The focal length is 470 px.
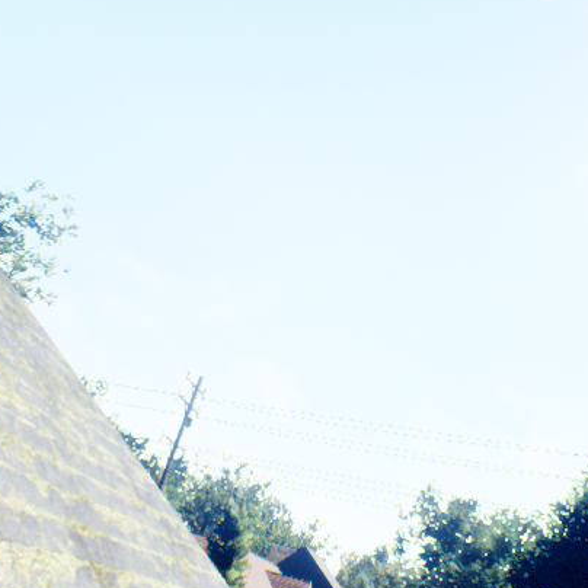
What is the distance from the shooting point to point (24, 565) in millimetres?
3420

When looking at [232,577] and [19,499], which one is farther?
[232,577]

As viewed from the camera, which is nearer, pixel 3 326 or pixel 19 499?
pixel 19 499

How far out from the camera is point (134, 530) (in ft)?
18.0

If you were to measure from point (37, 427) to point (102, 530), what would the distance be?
1.17 m

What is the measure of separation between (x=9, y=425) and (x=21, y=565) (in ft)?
4.57

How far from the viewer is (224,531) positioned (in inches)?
1348

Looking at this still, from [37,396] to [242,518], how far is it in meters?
32.0

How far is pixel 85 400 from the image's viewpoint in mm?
6753

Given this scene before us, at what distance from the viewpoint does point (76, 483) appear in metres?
4.90

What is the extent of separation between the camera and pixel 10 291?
683cm

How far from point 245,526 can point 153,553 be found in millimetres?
31618

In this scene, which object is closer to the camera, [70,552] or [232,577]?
[70,552]

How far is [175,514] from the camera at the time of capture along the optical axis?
722cm

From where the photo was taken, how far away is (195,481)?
7325 cm

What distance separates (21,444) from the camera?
14.4 ft

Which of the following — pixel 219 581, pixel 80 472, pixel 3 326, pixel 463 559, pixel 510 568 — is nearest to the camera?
pixel 80 472

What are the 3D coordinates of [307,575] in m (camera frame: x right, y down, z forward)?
(1.84, 33.67, 62.41)

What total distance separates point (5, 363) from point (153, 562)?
264 cm

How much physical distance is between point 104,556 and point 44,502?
790 millimetres

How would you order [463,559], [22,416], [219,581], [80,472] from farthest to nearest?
[463,559], [219,581], [80,472], [22,416]

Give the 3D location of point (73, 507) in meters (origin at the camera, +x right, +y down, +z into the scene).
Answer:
(-1.98, 1.86, 4.55)

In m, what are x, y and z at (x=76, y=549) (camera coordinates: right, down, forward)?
(-1.76, 2.02, 4.15)
